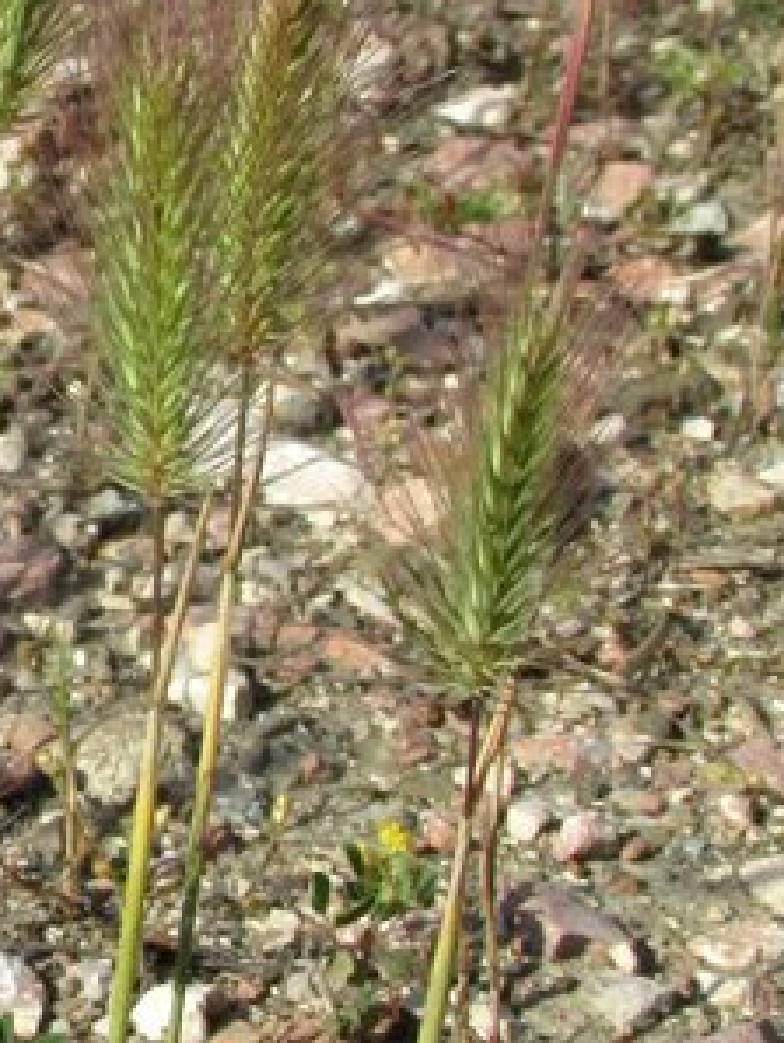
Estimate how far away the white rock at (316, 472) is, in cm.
72.3
